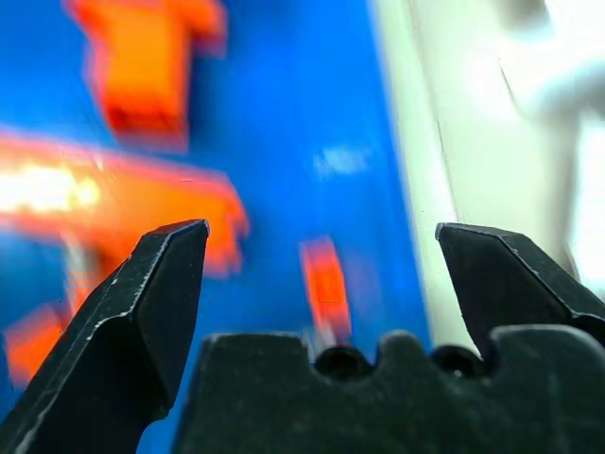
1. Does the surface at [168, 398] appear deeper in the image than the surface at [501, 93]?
No.
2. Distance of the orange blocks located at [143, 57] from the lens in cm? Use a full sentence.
In camera coordinates, the orange blocks located at [143, 57] has a depth of 13.8 cm.
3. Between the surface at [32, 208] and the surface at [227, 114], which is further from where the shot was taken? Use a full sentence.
Of the surface at [227, 114] and the surface at [32, 208], the one farther from the camera is the surface at [227, 114].
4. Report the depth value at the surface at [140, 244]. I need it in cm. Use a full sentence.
The range from the camera to the surface at [140, 244] is 7.4 cm.
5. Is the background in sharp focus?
No, it's very blurry
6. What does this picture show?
A black gripper is held over a blue surface with several blurry orange objects on it.
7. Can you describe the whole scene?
Two black gripper fingers reach in from the lower left and lower right, with a dark gripper body between them at the bottom. Beyond them is a bright blue surface with orange, block-like objects, mostly on the left. On the right, past the edge of the blue surface, there is a pale area with some blurry white and grey shapes.
